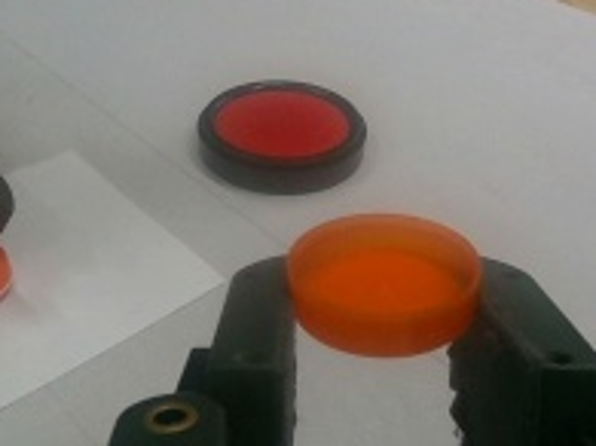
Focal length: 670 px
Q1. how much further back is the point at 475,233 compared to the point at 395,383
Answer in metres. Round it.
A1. Depth difference is 0.06 m.

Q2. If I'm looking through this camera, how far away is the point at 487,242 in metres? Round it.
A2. Somewhere near 0.24 m.

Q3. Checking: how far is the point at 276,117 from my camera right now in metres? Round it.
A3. The camera is 0.28 m from the point at 276,117.

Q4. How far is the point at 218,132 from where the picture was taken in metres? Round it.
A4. It's roughly 0.27 m from the lens.

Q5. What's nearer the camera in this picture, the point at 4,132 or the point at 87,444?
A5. The point at 87,444 is in front.

